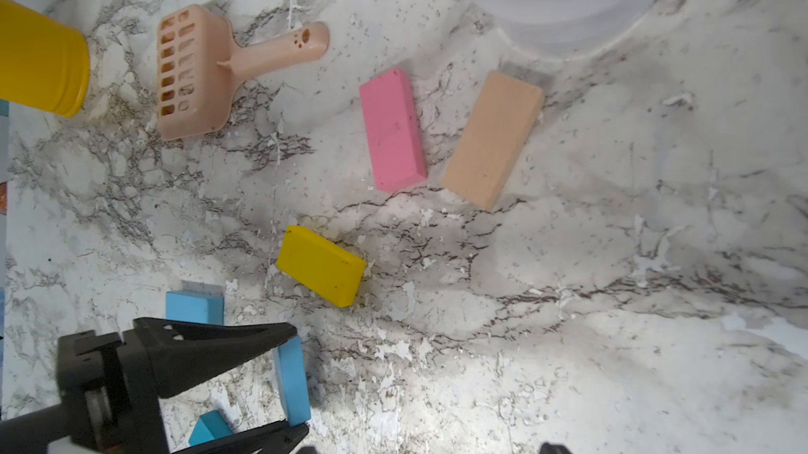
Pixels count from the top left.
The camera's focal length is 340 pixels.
With pixel x growing to the right, is the x of the yellow block @ 322,265 minus the x of the tan wooden block @ 509,101 positive or negative? Format: JSON
Answer: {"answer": "negative"}
If the arm carries something sideways from the tan wooden block @ 509,101 to the yellow block @ 322,265, which direction does it move across the picture, left or right? Format: JSON
Answer: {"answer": "left"}
